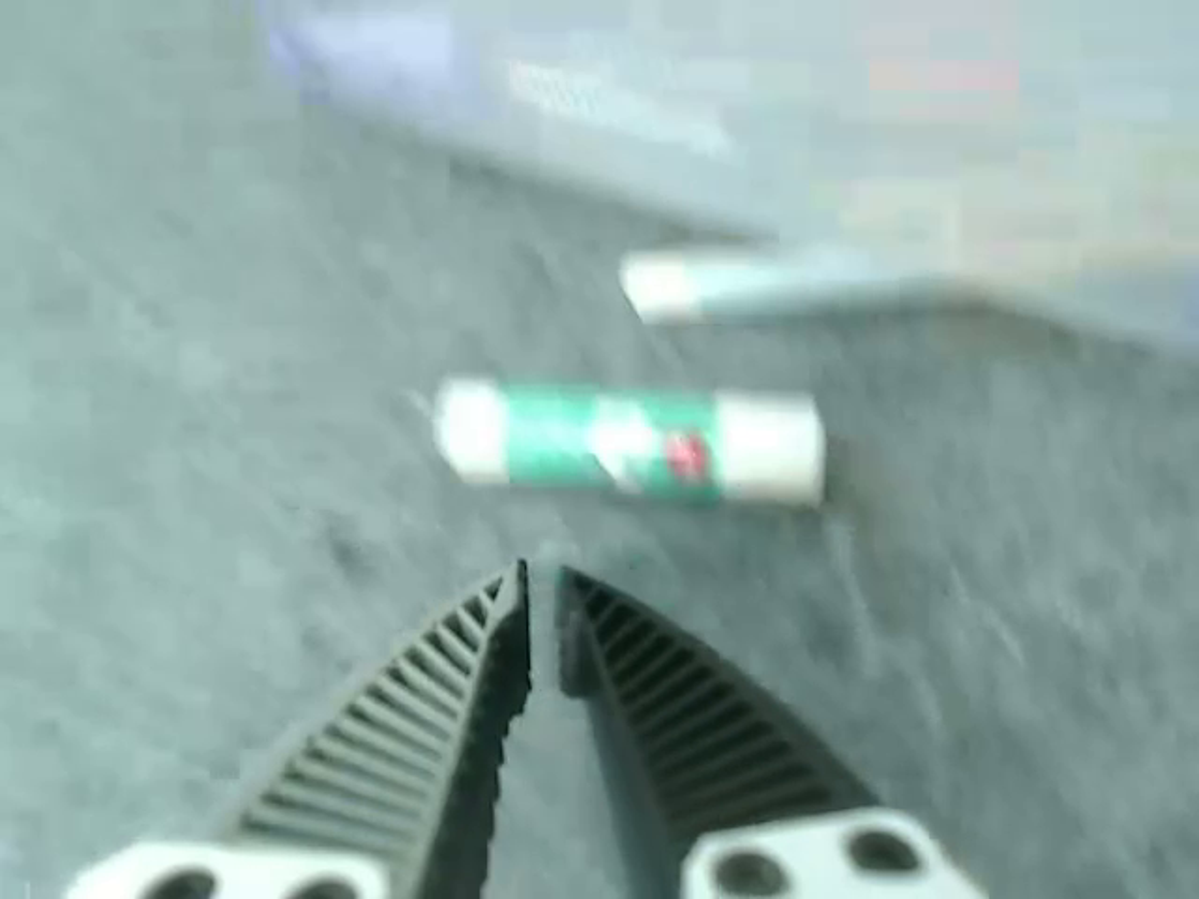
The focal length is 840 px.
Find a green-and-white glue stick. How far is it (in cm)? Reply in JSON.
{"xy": [634, 441], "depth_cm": 18.2}
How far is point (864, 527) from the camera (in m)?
0.19
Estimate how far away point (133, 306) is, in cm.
24.0
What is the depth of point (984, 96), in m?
0.23
